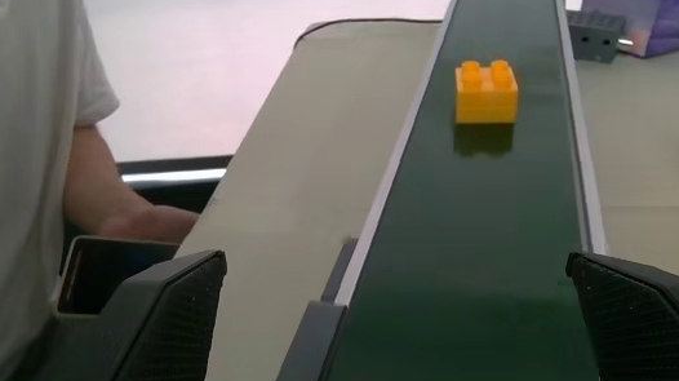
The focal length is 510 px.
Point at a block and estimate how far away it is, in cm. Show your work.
Position in the image: (487, 88)
Edges: (457, 91), (518, 91)
Span in pixels = 518 − 457 = 61 px
True span ≈ 3.0 cm
Depth = focal length × true span / span in pixels = 510 × 3.0 / 61 = 25.1 cm
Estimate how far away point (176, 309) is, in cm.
7.7
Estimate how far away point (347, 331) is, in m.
0.164
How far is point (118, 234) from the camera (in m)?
0.533
